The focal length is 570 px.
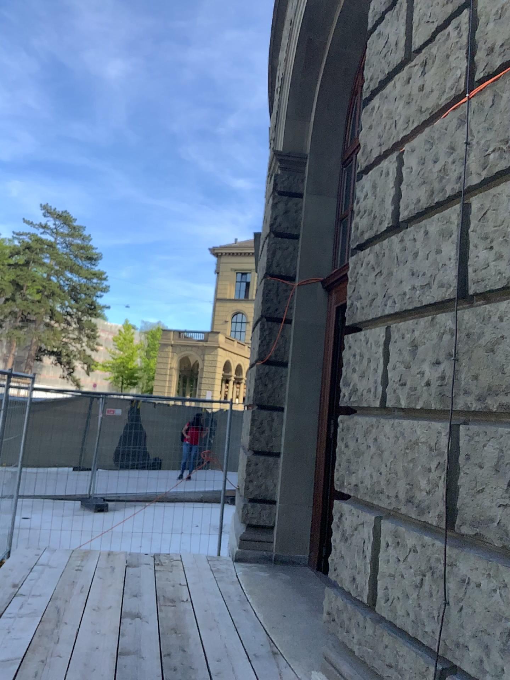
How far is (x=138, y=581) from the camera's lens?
4.97 metres

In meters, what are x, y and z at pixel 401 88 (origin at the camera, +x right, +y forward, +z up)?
(0.86, 3.31, 1.43)

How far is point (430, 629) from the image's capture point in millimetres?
2428

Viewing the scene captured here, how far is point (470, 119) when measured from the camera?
264 centimetres

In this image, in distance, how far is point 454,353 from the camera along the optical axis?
2.52 m

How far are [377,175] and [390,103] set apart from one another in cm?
42

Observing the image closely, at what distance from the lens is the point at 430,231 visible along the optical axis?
2.84 m

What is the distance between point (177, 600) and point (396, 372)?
9.45 feet

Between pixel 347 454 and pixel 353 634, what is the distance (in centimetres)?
94

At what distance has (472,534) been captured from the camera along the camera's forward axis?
7.46 feet

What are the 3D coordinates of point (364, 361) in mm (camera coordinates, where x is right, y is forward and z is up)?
(636, 3297, -166)

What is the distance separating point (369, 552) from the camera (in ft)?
9.71

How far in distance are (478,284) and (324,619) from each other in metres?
2.18

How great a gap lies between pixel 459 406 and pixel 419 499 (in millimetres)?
500

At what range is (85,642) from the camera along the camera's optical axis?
3.69 m

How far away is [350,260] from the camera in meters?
3.60

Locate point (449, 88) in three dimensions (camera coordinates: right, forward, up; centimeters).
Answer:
(98, 287, 124)
